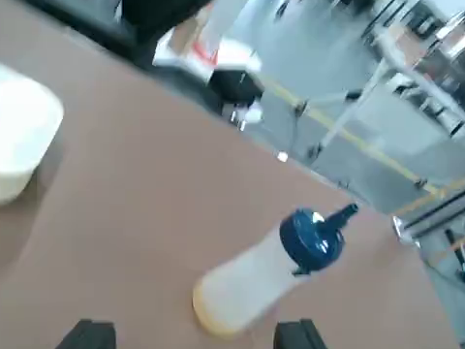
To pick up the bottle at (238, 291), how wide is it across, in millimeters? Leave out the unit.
50
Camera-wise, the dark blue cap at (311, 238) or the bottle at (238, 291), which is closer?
dark blue cap
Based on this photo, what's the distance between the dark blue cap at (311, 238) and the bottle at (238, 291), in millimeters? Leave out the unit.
97
